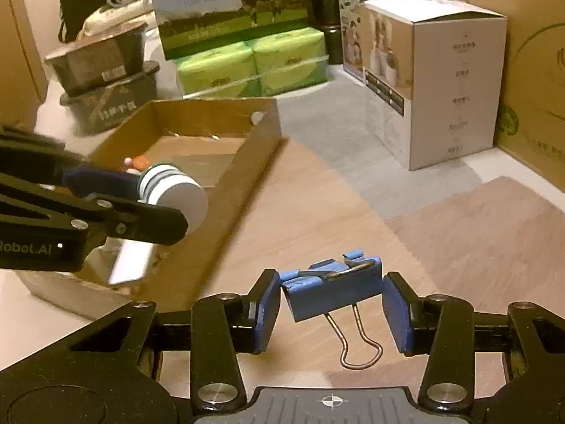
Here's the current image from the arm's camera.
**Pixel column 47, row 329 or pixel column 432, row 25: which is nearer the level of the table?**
pixel column 47, row 329

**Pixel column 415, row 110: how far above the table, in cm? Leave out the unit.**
7.8

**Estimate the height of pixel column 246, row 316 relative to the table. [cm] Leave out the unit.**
18.7

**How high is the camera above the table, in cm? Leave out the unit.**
27.0

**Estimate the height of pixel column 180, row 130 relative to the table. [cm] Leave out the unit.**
1.6

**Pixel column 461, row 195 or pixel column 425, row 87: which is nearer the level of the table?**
pixel column 461, row 195

